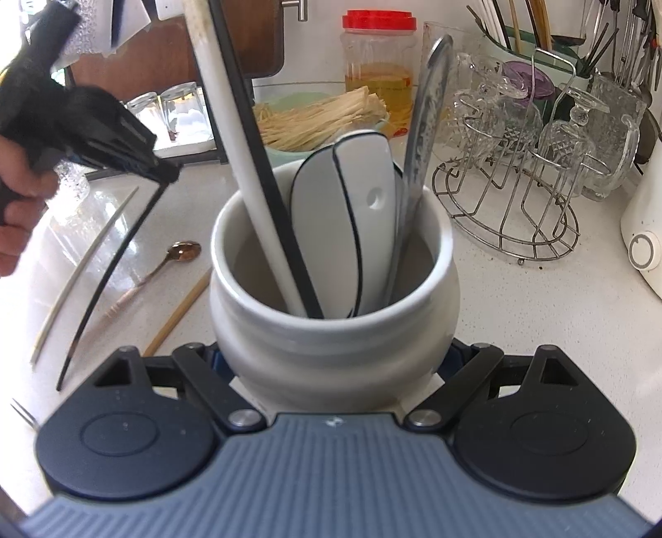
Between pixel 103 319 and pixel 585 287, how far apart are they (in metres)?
0.47

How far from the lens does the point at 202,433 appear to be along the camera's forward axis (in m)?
0.05

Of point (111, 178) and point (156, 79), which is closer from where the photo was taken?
point (156, 79)

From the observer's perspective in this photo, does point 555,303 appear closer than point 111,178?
Yes

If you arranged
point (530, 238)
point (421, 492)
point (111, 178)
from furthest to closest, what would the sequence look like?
1. point (111, 178)
2. point (530, 238)
3. point (421, 492)

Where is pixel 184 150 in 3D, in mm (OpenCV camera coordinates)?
(-190, -135, 333)

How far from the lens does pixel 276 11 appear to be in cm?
24.9

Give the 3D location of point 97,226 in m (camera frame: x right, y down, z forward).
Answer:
(-0.314, -0.042, 0.312)

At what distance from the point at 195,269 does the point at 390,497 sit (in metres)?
0.27

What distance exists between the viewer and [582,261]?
0.24 m

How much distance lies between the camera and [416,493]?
0.04 metres

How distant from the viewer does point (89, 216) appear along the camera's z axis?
1.037 ft

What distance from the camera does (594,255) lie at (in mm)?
249

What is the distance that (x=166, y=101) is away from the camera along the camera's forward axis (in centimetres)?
30.9

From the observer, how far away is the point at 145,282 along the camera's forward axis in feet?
0.83

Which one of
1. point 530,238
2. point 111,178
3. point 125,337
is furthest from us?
point 111,178

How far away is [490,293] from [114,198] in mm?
457

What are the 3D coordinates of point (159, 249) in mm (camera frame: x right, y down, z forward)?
(-185, -9, 282)

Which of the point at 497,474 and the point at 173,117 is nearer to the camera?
the point at 497,474

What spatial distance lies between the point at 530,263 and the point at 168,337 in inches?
12.92

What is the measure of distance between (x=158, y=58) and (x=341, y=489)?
0.43m

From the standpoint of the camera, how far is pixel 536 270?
246mm
